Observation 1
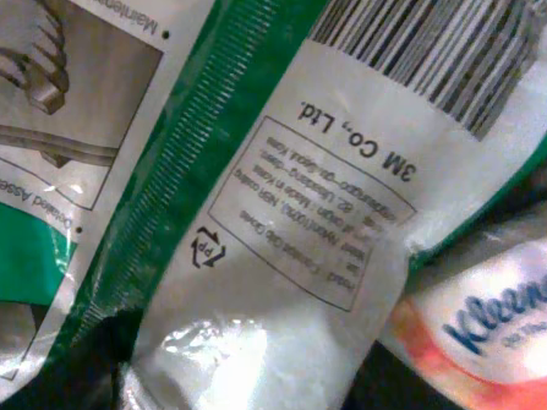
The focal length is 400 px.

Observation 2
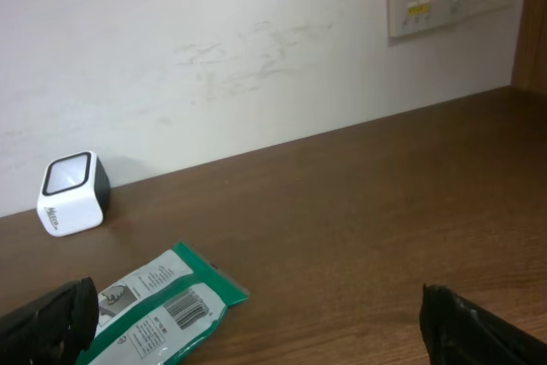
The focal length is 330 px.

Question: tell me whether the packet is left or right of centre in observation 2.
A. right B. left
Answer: B. left

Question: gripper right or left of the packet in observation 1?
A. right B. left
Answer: A. right

